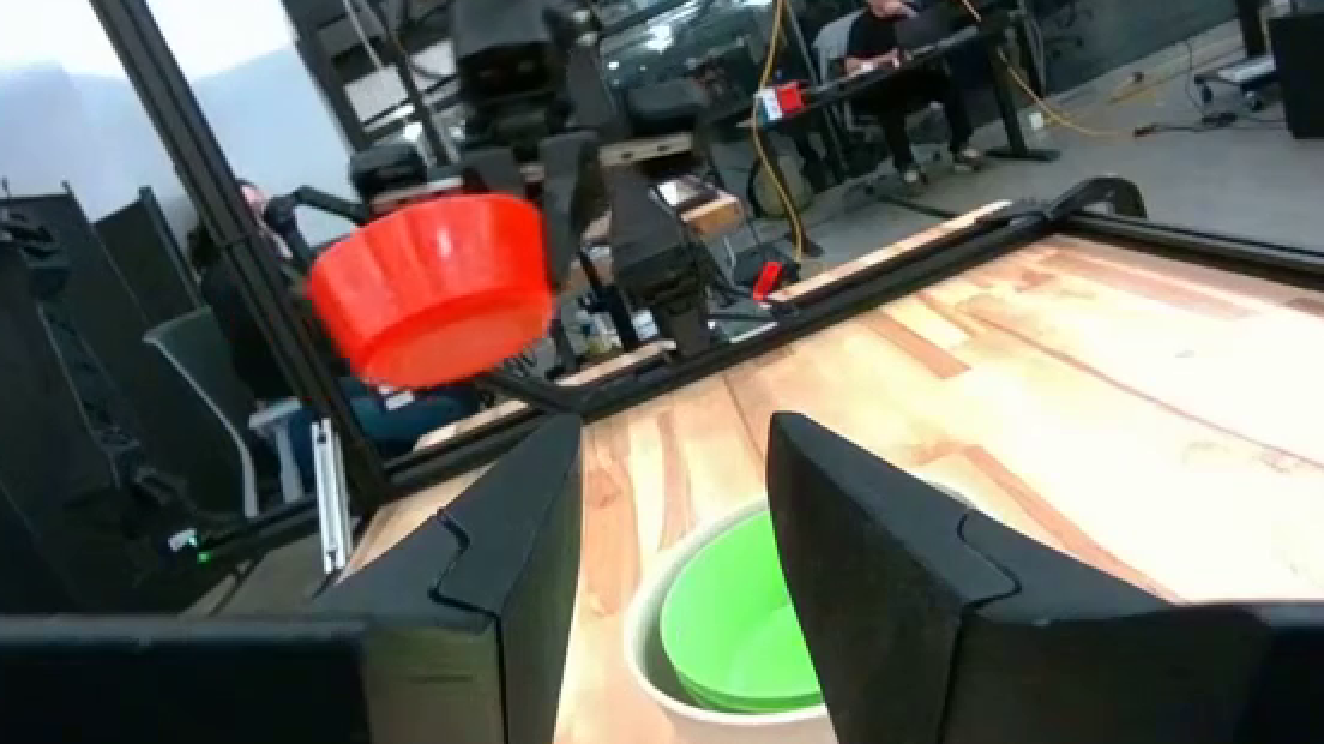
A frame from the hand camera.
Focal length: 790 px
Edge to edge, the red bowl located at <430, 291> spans 10 cm.
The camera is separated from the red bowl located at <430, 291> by 32 cm.
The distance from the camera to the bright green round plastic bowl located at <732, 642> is 34 cm.
